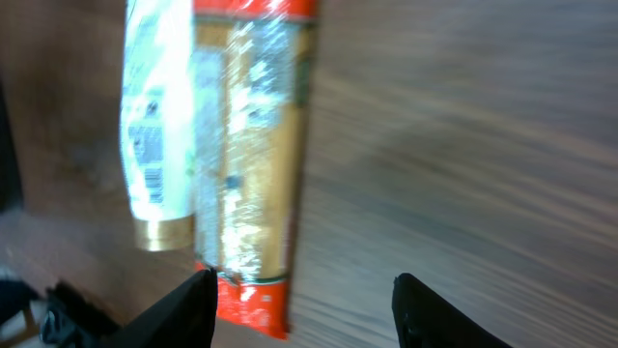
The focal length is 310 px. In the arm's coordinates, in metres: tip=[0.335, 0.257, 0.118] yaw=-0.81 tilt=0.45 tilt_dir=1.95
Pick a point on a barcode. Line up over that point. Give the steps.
Barcode: pixel (153, 174)
Where the gripper would land: (385, 180)
Error right in the picture ≈ -0.160 m
Error up in the picture ≈ -0.003 m
Picture right, in the arm's axes = (cos(yaw), sin(yaw)) = (cos(-0.81), sin(-0.81)) = (0.689, -0.724)
Picture up, in the arm's axes = (-sin(yaw), cos(yaw)) = (0.724, 0.689)
Move = error right × picture right + error up × picture up = -0.160 × (0.689, -0.724) + (-0.003) × (0.724, 0.689) = (-0.112, 0.114) m
Goal = tip + move = (0.335, 0.257) + (-0.112, 0.114) = (0.223, 0.371) m
Distance to move = √((-0.112)² + 0.114²) = 0.160 m
Already lined up (within 0.02 m)? 0.160 ≥ 0.02, so no
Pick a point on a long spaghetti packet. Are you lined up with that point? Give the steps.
Long spaghetti packet: pixel (252, 57)
Where the gripper would land: (385, 180)
Error right in the picture ≈ -0.078 m
Error up in the picture ≈ 0.076 m
Picture right, in the arm's axes = (cos(yaw), sin(yaw)) = (cos(-0.81), sin(-0.81)) = (0.689, -0.724)
Picture up, in the arm's axes = (-sin(yaw), cos(yaw)) = (0.724, 0.689)
Move = error right × picture right + error up × picture up = -0.078 × (0.689, -0.724) + 0.076 × (0.724, 0.689) = (0.001, 0.109) m
Goal = tip + move = (0.335, 0.257) + (0.001, 0.109) = (0.336, 0.366) m
Distance to move = √(0.001² + 0.109²) = 0.109 m
Lined up (within 0.02 m)? 0.109 ≥ 0.02, so no
